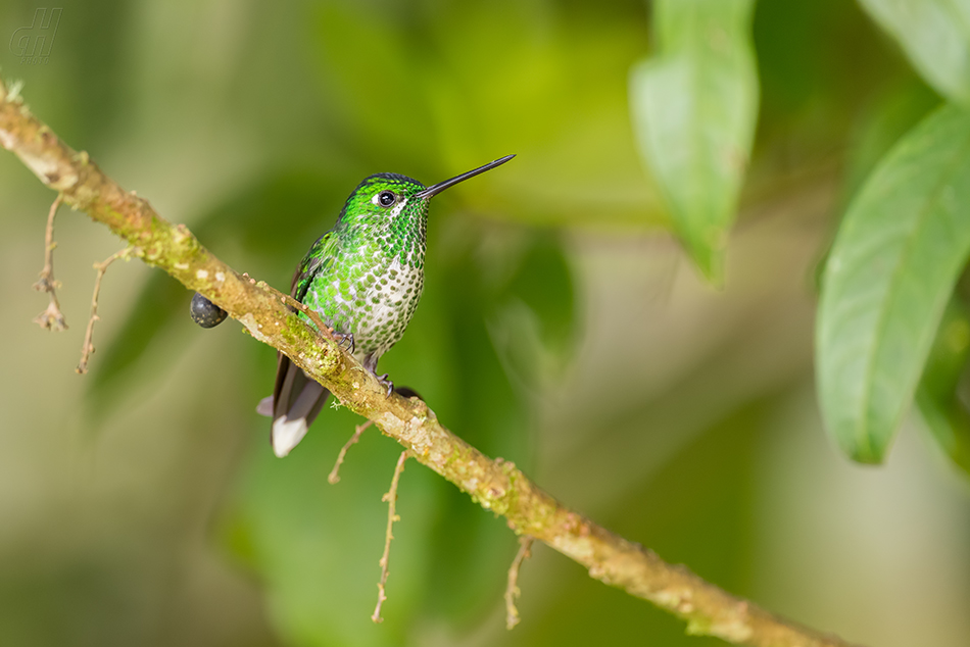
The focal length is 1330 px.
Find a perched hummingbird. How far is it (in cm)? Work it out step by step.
Location: (359, 288)
Opposite edges: (274, 451), (415, 180)
Span in the image = sqrt((415 - 274)^2 + (451 - 180)^2) = 305 px
Actual span: about 6.0 cm
Distance from the camera = focal length * actual span / span in the image = 1330 * 6.0 / 305 = 26.2 cm
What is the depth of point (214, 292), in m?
0.226
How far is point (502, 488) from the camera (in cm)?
28.3
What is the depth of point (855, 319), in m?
0.317
